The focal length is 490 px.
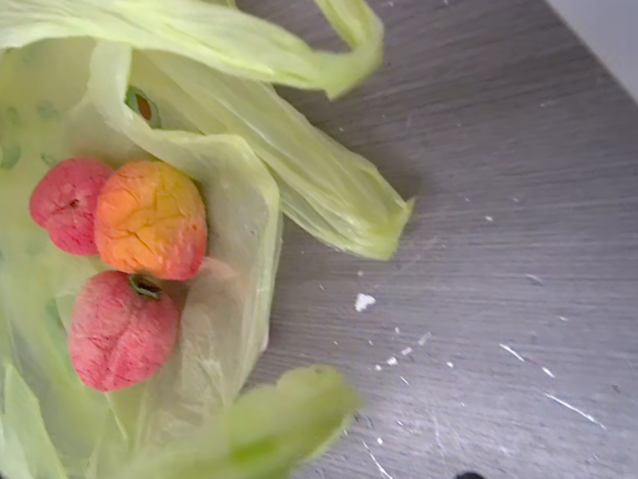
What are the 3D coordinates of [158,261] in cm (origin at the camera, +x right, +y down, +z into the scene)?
(-8.8, 1.1, 25.5)

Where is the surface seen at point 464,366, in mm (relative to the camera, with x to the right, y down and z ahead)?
(59, 50, 224)

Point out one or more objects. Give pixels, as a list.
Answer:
- blurred bag handle (250, 442)

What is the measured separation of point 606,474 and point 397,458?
83 millimetres

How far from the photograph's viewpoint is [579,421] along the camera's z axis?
0.670ft

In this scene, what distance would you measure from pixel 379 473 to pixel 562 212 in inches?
5.60

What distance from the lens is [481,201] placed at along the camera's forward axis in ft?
0.697

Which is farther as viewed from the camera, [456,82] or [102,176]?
[102,176]

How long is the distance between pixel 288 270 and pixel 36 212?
16.3 centimetres

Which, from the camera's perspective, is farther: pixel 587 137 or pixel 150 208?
pixel 150 208

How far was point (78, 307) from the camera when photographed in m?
0.265

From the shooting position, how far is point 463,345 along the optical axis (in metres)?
0.224

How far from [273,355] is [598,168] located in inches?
6.94

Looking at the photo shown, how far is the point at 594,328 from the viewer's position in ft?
0.647

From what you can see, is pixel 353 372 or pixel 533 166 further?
pixel 353 372

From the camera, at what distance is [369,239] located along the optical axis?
210 millimetres

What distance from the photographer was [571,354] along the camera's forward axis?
0.664 ft

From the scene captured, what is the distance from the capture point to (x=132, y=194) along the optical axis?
250 mm
